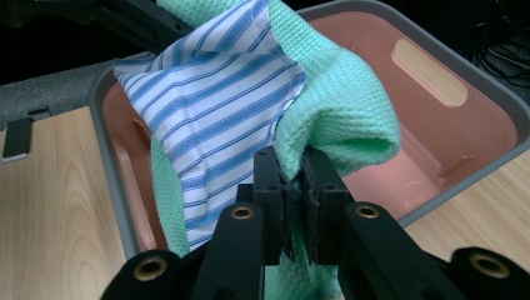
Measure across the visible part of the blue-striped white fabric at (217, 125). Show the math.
Real span ≈ 5.9 cm
Opposite edges: (164, 151), (302, 85)
Span in the image = √((302 − 164)² + (151 − 85)²) = 153 px
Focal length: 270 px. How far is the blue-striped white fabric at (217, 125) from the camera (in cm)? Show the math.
Distance from the camera = focal length × real span ÷ span in the image = 270 × 5.9 ÷ 153 = 10.4 cm
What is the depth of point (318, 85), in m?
0.10
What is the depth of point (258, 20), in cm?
10.5
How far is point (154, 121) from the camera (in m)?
0.11
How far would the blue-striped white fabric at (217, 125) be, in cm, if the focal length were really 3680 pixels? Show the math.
Distance from the camera = focal length × real span ÷ span in the image = 3680 × 5.9 ÷ 153 = 141.9 cm
